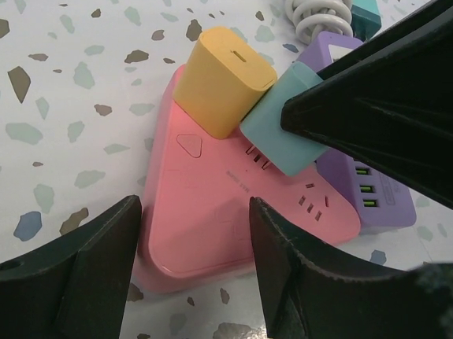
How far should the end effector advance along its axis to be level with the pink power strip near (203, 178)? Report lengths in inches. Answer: 0.5in
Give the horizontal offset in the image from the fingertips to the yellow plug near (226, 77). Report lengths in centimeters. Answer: right 1.6cm
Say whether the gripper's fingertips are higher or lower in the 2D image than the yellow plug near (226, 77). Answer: lower
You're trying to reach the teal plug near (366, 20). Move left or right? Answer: right
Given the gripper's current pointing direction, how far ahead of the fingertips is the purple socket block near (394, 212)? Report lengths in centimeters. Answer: 2.1cm
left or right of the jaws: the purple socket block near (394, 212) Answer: right
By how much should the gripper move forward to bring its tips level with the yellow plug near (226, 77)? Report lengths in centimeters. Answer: 4.4cm
